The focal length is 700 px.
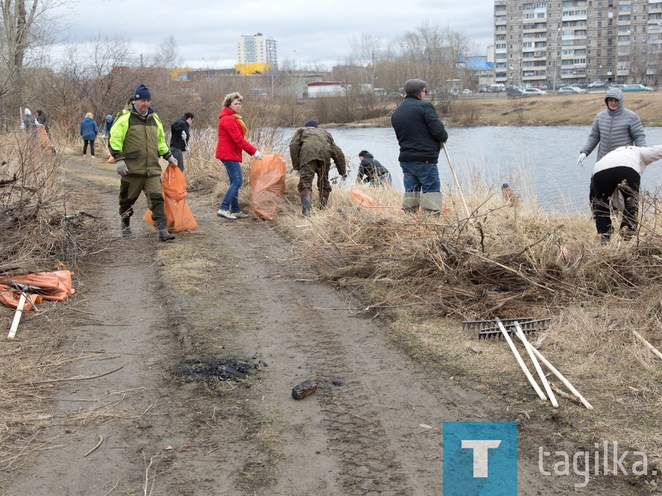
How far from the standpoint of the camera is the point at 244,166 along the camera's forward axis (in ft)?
39.7

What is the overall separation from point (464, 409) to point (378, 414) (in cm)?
47

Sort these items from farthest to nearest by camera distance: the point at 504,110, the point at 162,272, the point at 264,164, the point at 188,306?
the point at 504,110 > the point at 264,164 > the point at 162,272 > the point at 188,306

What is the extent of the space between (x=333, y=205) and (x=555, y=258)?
12.5 feet

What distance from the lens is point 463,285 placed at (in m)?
5.50

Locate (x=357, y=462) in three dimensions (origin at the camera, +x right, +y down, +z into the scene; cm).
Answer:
(12, 101, 328)

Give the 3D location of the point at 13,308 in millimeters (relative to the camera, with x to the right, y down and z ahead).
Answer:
(-2452, 468, 5395)

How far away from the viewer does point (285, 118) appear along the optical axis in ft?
54.2

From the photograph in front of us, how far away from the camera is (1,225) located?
6.21 metres

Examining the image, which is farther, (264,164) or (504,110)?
(504,110)

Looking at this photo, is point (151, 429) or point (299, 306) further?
point (299, 306)

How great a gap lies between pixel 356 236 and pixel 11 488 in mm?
4207

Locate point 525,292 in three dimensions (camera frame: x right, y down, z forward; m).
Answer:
(1.46, 0.33, 5.24)

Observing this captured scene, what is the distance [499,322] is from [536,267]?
0.90 m

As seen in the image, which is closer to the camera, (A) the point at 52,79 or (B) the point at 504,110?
(A) the point at 52,79

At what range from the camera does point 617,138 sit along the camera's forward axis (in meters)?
7.29

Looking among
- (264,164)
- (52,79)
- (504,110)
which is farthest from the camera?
(504,110)

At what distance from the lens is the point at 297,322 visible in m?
5.31

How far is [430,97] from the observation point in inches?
1829

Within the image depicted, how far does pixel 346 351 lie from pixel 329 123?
42.8 m

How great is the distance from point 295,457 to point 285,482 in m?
0.22

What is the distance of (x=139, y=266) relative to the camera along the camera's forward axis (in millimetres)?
7059

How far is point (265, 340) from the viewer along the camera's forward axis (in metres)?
4.91
